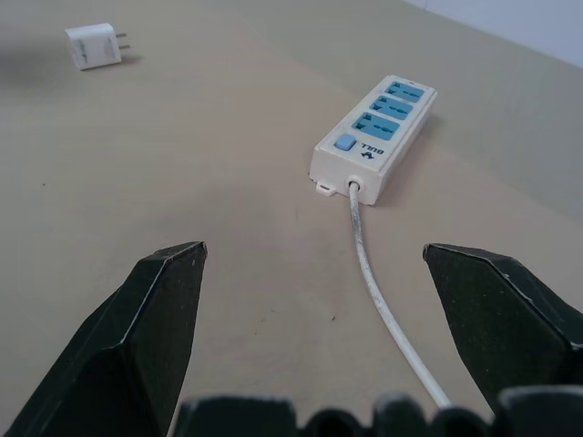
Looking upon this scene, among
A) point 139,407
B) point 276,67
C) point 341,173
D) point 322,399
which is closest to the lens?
point 139,407

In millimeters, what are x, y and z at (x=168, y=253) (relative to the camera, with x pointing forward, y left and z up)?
(84, 28, -8)

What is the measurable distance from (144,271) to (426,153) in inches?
12.21

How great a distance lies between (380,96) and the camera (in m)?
0.32

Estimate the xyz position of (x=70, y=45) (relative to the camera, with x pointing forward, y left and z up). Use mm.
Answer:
(352, 215, 172)

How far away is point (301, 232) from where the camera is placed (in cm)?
25.2

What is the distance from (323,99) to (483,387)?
0.34 m

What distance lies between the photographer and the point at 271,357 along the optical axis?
19.0 cm

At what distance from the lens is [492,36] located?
56.8 cm

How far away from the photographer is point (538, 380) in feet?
0.20

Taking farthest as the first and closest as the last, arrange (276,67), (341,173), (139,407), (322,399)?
(276,67) → (341,173) → (322,399) → (139,407)

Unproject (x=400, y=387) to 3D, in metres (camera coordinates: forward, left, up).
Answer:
(0.183, -0.058, -0.087)

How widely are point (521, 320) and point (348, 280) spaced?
163mm

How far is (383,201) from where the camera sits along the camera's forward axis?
0.28 m

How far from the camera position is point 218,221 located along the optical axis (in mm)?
252

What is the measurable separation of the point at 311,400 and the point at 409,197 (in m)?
0.17

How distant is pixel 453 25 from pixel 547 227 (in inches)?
18.08

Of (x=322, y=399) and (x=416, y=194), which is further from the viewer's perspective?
(x=416, y=194)

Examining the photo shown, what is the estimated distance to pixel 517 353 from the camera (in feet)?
0.22

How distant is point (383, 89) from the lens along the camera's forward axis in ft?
1.08

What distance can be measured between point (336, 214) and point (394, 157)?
5.9cm

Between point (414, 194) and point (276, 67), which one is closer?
point (414, 194)

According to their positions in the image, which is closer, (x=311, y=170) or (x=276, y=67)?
(x=311, y=170)
